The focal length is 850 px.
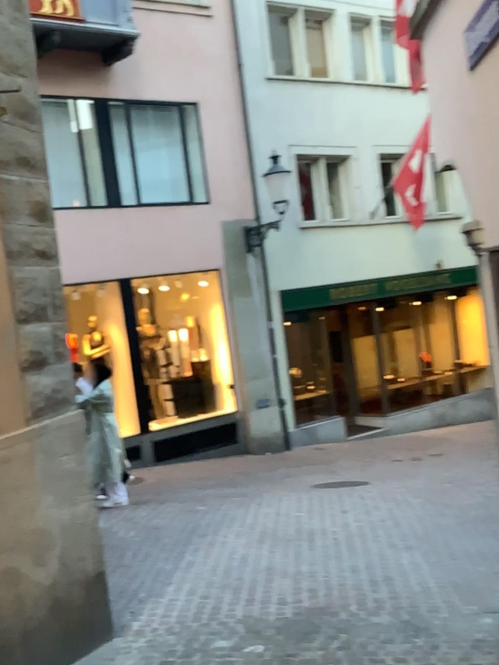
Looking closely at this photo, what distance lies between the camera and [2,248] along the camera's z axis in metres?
4.44

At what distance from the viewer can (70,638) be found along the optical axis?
4701 millimetres

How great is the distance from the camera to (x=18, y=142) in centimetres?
465

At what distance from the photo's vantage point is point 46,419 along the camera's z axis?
15.4ft
